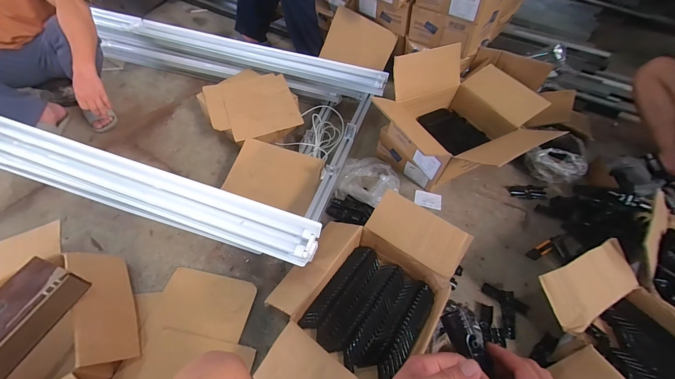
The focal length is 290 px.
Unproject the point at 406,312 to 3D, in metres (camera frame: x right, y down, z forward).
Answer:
(0.188, 0.335, 0.778)

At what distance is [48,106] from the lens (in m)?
1.152

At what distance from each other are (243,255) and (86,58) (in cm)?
82.3

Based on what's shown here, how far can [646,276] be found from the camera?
0.832 metres

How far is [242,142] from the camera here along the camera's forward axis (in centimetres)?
106.0

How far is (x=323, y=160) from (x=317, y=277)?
0.434 meters

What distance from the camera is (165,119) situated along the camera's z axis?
4.152ft

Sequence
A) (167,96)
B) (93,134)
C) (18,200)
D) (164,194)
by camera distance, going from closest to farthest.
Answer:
1. (164,194)
2. (18,200)
3. (93,134)
4. (167,96)

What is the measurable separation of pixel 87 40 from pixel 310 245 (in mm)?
1017

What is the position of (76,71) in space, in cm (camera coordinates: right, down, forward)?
(-83.1, -37.7, 91.4)

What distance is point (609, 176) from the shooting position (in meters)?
1.165

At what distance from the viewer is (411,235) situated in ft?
2.619

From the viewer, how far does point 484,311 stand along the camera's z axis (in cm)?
82.5

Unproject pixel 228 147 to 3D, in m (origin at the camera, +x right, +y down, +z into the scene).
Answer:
(-0.447, -0.170, 1.174)

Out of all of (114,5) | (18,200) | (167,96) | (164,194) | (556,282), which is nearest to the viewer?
(556,282)

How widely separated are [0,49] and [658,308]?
229.4cm

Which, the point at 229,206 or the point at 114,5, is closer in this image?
the point at 229,206

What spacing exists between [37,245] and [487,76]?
1.591 metres

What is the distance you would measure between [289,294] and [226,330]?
0.663 ft

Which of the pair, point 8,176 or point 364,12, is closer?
point 8,176

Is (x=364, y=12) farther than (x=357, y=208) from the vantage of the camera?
Yes

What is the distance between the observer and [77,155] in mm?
914

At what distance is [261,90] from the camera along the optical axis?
1.188 meters
